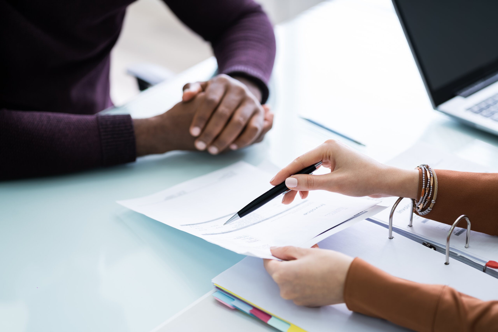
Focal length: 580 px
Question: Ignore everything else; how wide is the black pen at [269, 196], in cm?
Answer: 0.9 cm

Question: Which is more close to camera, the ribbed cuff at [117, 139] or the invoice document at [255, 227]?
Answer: the invoice document

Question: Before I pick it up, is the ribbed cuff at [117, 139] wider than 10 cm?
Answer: no

